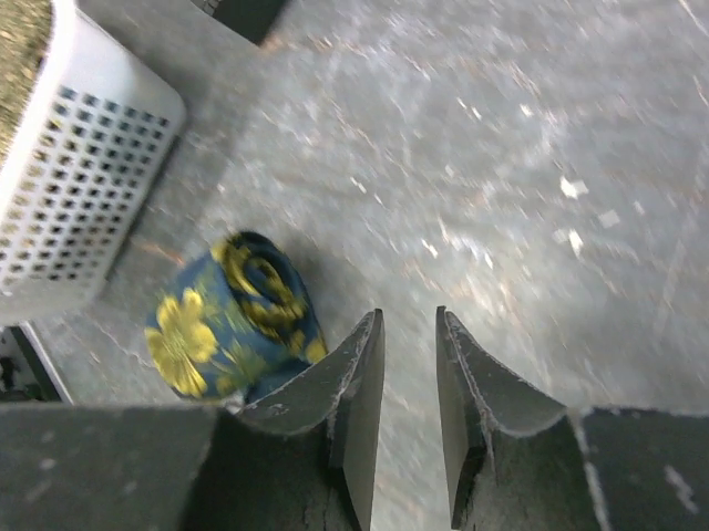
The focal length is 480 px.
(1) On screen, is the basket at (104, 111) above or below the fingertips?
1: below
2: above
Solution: 2
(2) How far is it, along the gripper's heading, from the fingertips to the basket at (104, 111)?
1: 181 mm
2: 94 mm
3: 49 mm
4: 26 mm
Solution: 1
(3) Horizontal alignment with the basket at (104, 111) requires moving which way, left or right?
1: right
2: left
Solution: 2
